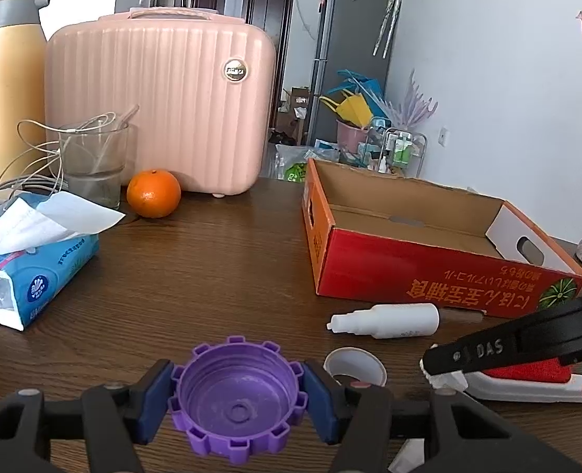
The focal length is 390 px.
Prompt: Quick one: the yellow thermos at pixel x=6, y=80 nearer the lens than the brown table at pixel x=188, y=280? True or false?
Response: false

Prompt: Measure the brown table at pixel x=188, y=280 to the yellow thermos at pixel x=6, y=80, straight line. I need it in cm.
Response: 40.2 centimeters

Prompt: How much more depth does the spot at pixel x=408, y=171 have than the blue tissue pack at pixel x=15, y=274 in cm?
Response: 201.5 centimeters

